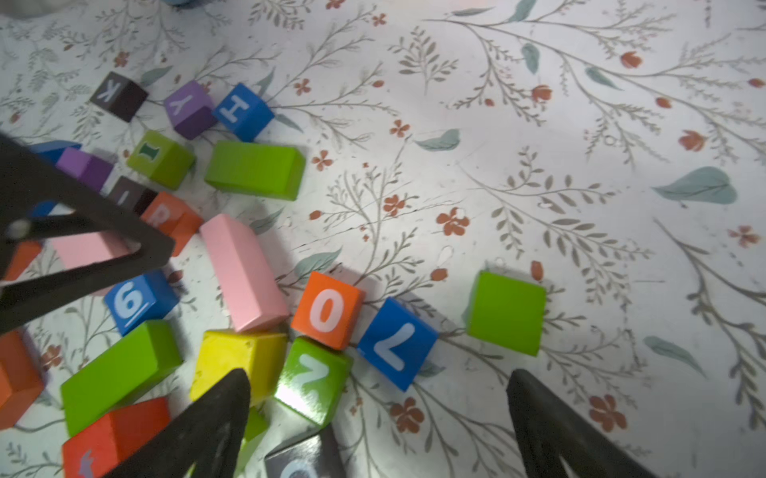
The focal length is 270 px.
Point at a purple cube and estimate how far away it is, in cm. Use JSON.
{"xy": [190, 106], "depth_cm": 19.6}
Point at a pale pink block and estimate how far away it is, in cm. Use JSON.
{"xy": [253, 297], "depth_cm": 13.2}
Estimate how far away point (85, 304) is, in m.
0.185
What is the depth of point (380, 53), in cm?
19.7
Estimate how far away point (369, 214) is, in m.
0.165
